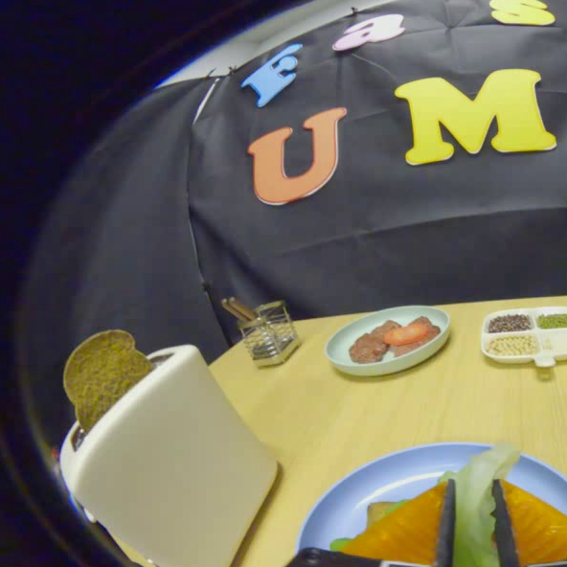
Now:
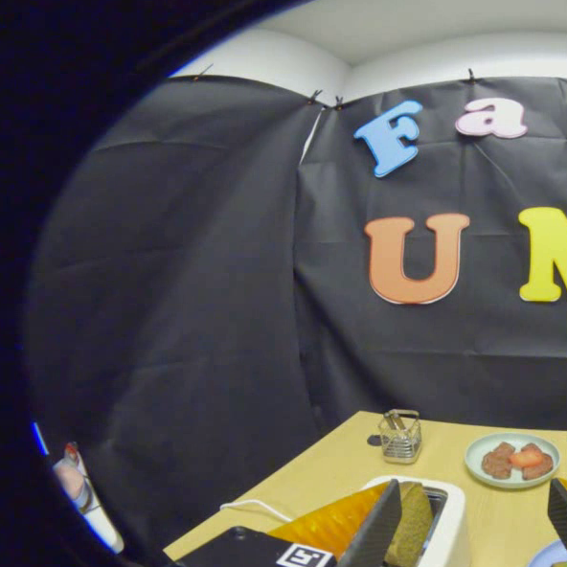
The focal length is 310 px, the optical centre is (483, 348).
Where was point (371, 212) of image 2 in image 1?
[253, 135]
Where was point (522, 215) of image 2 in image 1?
[399, 90]
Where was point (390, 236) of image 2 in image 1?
[270, 147]
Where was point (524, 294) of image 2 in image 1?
[411, 158]
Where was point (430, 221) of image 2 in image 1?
[307, 122]
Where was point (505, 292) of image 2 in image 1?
[390, 162]
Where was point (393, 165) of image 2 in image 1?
[273, 93]
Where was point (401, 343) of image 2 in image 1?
[291, 243]
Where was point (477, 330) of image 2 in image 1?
[362, 209]
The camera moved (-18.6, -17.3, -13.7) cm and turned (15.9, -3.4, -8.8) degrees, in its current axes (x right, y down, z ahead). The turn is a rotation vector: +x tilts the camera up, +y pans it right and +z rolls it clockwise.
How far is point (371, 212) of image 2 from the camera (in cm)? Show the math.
Same point in image 1: (253, 135)
Lens distortion: too large to triangulate
Depth ≈ 83.5 cm
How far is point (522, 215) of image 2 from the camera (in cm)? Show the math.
Same point in image 1: (399, 90)
Lens distortion: too large to triangulate
Depth ≈ 79.6 cm
